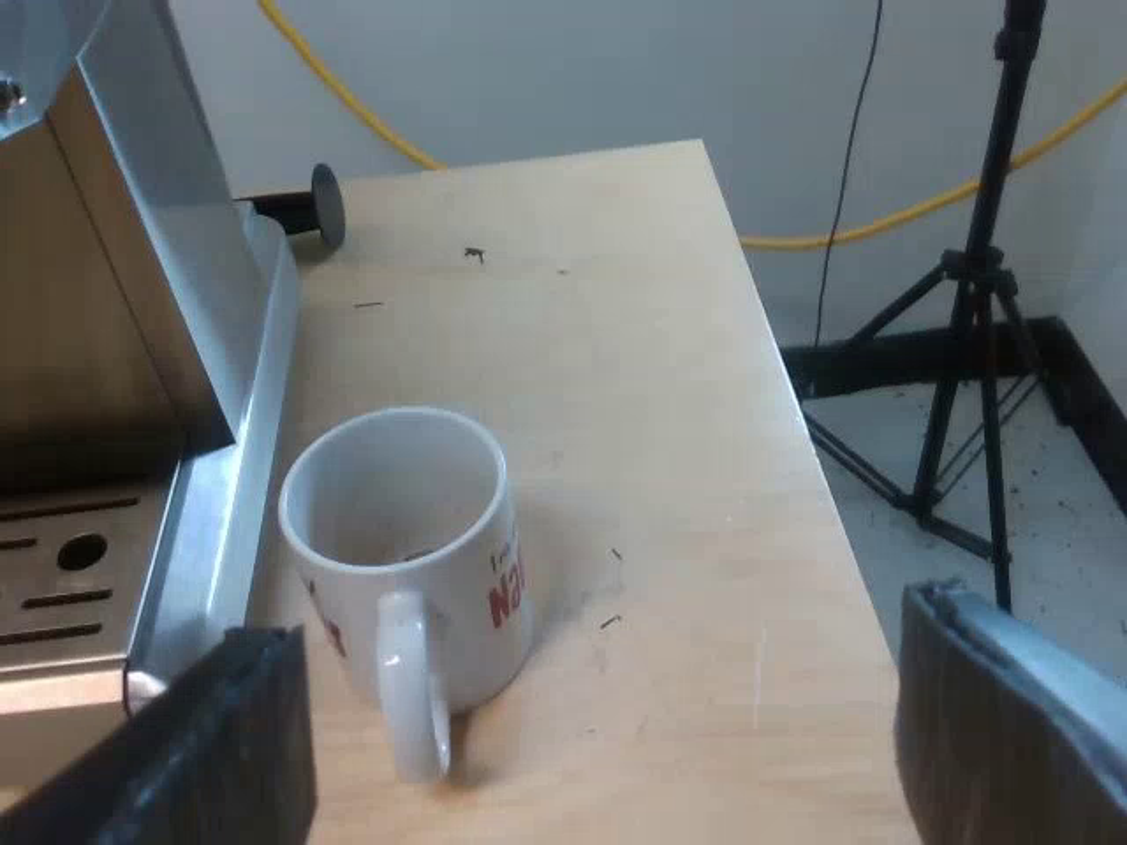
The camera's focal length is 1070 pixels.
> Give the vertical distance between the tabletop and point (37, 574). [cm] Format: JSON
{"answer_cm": 5.7}
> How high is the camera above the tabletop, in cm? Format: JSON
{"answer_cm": 36.7}
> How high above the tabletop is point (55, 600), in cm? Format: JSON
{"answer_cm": 5.5}
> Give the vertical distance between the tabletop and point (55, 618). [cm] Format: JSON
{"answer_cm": 5.8}
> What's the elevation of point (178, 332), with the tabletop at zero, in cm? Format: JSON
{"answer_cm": 11.1}
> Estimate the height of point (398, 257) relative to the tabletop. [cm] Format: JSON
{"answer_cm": 0.0}
